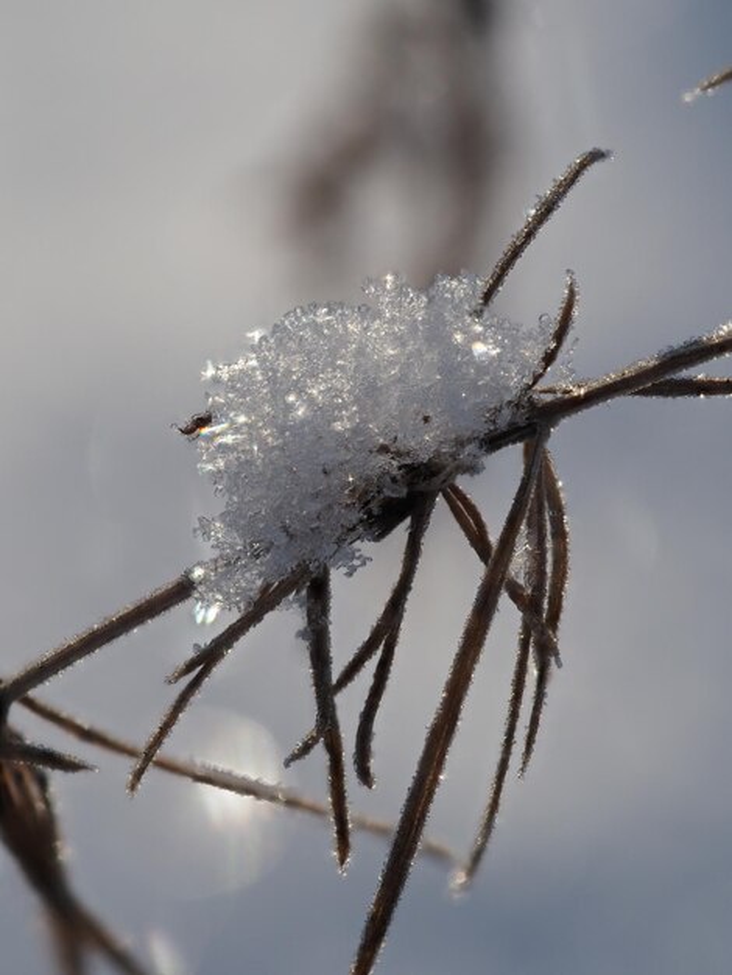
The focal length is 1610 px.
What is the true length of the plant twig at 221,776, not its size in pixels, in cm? It comes to about 2.0 cm.
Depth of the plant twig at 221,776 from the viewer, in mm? 70 mm or so.
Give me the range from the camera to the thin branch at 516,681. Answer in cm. It's roughly 6.9 cm from the lens.
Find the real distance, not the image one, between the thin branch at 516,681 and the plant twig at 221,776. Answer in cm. roughly 1.3 cm
